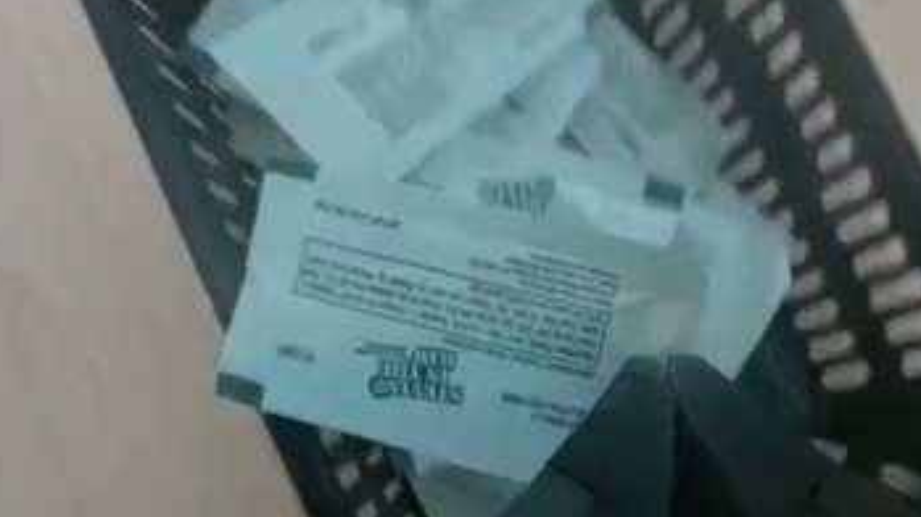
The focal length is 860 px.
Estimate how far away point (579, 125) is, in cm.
15.9
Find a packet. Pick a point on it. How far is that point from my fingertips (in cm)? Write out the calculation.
Where the fingertips would meet: pixel (652, 424), depth ≈ 10.9 cm
Packet: pixel (442, 328), depth ≈ 13.0 cm
Forward = object depth − fingertip depth = 13.0 − 10.9 = 2.1 cm
Right of the fingertips ≈ -3.0 cm
Down from the fingertips ≈ -1.1 cm
Straight-line distance = √(forward² + right² + down²) = √(2.1² + (-3.0)² + (-1.1)²) = 3.8 cm
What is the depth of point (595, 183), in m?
0.140
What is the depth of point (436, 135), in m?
0.140
